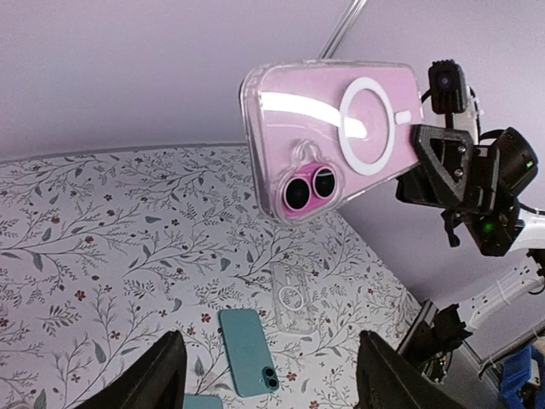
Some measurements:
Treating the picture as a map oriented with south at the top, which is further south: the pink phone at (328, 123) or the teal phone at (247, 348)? the pink phone
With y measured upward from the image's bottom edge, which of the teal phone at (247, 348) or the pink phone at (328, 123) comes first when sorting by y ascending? the teal phone
